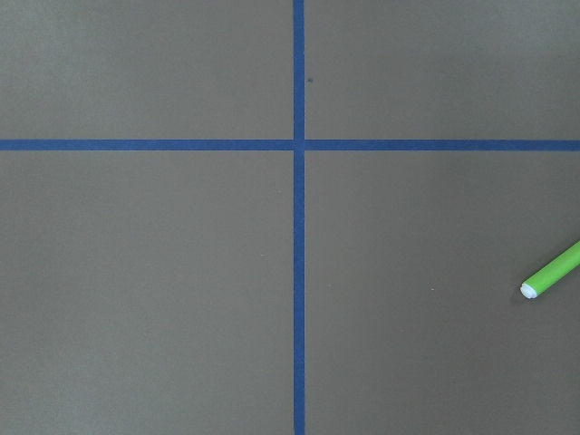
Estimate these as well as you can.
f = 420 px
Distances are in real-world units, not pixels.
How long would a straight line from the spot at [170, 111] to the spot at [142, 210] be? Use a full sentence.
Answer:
The spot at [142, 210] lies at a distance from the spot at [170, 111] of about 9.2 centimeters.
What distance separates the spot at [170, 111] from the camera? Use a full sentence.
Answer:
In this image, the depth of the spot at [170, 111] is roughly 37.9 centimeters.
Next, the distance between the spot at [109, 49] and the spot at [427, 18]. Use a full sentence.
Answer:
Taking depth into account, the spot at [109, 49] and the spot at [427, 18] are 28.9 centimeters apart.
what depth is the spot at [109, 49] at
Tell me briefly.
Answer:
The depth of the spot at [109, 49] is 38.0 centimeters.
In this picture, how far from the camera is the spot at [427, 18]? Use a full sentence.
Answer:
Along the camera's viewing axis, the spot at [427, 18] is 38.1 centimeters out.
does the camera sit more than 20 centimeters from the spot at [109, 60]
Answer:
yes
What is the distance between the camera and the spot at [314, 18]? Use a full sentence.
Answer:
In this image, the depth of the spot at [314, 18] is roughly 38.1 centimeters.
